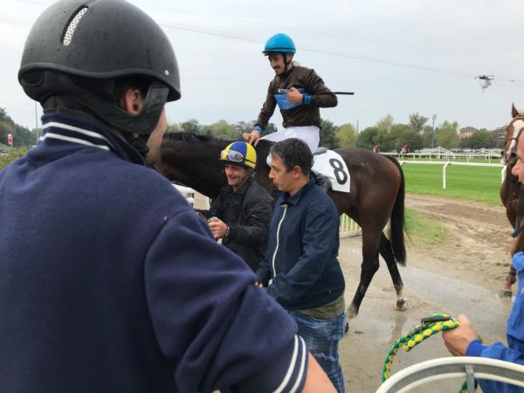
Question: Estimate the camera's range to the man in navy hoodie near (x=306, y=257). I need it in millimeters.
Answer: 3198

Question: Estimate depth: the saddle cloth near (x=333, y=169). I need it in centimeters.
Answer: 488.0

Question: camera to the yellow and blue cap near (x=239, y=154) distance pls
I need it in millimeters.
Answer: 3931

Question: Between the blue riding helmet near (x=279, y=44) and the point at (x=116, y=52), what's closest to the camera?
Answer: point at (x=116, y=52)

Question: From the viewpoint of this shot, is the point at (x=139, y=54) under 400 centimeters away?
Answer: yep

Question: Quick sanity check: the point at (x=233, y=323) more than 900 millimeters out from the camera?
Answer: yep

